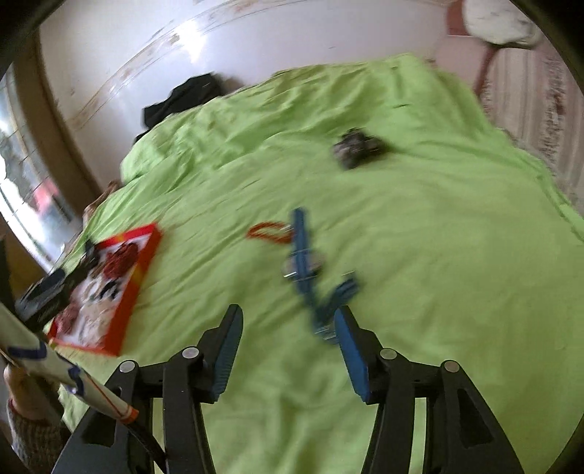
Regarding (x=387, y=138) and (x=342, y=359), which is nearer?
(x=342, y=359)

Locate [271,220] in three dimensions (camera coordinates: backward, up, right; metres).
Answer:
(-0.333, 0.047, -0.026)

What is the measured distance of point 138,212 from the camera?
1.642 ft

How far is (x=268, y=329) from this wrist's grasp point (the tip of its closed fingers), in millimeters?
97

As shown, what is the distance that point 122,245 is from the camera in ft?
1.168

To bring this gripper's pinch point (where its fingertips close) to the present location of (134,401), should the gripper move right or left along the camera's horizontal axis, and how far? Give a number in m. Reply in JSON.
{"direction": "left", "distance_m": 0.051}

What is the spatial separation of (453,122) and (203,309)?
1.875 ft

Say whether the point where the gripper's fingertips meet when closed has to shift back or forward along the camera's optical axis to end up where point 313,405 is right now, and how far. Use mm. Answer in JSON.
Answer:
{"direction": "forward", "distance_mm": 20}

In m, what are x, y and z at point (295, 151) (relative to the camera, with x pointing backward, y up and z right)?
(-0.463, 0.222, 0.016)

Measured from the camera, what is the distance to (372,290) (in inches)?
8.39

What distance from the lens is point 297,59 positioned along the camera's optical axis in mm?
579

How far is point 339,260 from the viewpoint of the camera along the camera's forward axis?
25.3 centimetres

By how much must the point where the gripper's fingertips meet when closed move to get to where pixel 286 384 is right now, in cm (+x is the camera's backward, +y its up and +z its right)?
(-3.9, -7.7, -0.3)

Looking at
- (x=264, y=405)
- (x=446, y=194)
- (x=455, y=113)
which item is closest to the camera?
(x=264, y=405)

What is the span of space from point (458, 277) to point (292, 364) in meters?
0.190

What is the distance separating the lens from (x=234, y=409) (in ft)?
0.513

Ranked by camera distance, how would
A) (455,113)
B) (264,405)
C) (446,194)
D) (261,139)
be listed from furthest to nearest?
1. (261,139)
2. (455,113)
3. (446,194)
4. (264,405)

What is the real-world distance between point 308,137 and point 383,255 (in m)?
0.351

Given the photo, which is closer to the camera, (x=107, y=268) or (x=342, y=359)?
(x=342, y=359)

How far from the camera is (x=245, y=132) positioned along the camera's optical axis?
1.611 ft

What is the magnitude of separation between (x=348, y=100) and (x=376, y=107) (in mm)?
70

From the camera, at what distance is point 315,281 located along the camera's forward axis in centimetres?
24.2

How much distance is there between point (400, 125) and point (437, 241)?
0.970 ft

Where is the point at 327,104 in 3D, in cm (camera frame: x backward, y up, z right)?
(-43.7, 34.4, 9.3)

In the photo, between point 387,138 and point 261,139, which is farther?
point 261,139

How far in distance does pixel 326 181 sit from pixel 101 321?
0.419 m

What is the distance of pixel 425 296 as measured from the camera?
18.8 cm
